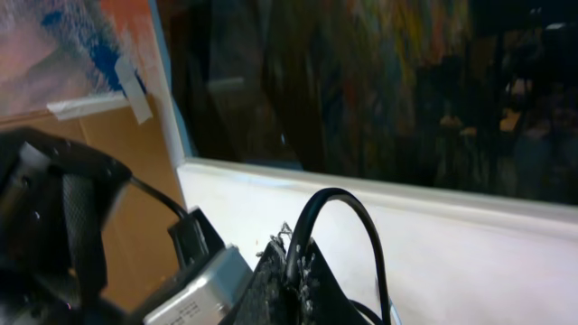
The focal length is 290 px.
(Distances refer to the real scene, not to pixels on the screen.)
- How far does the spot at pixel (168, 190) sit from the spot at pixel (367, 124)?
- 70.9 cm
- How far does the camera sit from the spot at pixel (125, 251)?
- 89.8 cm
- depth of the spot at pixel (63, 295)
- 16.1 cm
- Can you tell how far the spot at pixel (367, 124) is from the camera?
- 56.5 cm
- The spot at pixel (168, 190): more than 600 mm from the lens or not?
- yes
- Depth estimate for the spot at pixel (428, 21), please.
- 46.0 cm
